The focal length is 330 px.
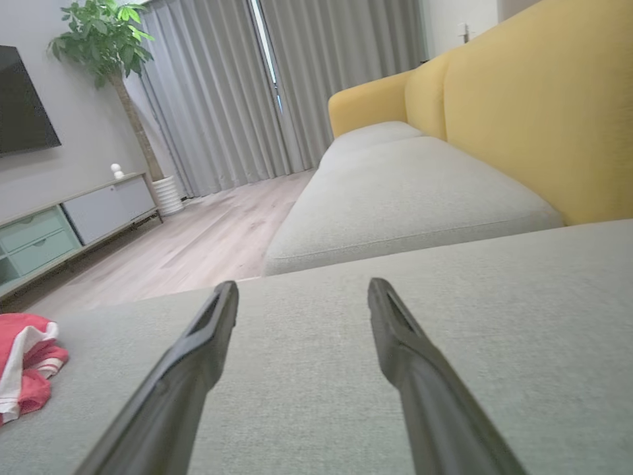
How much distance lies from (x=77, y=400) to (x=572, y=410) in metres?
0.402

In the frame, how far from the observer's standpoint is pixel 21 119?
2128mm

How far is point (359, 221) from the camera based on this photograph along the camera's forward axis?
657mm

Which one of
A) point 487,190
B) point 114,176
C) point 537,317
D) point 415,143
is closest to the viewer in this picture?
point 537,317

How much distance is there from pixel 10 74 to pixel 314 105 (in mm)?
2486

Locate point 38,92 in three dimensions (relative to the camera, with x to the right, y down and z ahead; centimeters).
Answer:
(-210.4, -110.9, 237.1)

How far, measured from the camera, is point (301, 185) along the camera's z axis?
116.20 inches

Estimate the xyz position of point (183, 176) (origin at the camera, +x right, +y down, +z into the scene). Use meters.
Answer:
(-1.601, -0.732, 3.894)

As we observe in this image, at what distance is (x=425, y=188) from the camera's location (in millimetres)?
716

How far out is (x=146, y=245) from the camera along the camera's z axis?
2.374 m

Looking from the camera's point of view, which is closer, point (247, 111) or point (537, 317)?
point (537, 317)

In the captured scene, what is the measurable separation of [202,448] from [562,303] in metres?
0.304

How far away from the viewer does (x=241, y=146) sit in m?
3.722

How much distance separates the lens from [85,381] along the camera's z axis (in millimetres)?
315

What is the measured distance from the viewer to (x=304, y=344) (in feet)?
0.952

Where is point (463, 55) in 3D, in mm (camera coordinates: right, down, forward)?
(501, -624, 1179)

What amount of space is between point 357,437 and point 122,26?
3.651 m

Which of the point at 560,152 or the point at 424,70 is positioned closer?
the point at 560,152

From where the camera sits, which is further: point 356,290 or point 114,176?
point 114,176

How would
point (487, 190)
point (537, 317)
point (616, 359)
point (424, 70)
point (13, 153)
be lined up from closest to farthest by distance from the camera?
point (616, 359) < point (537, 317) < point (487, 190) < point (424, 70) < point (13, 153)

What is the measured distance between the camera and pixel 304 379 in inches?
9.88

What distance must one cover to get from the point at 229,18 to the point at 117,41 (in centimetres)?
110.3

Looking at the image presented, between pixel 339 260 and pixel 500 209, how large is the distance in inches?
11.67
